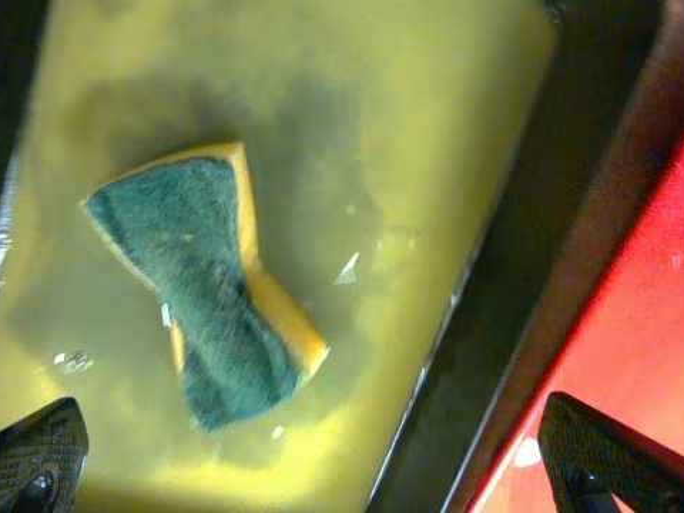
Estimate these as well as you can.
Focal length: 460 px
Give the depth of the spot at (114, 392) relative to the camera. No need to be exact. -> 18cm
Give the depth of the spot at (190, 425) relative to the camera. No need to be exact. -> 19cm
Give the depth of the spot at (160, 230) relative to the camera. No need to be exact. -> 14cm
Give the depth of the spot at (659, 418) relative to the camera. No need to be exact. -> 23cm
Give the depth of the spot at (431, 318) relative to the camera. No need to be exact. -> 20cm
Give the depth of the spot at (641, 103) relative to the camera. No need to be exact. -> 19cm
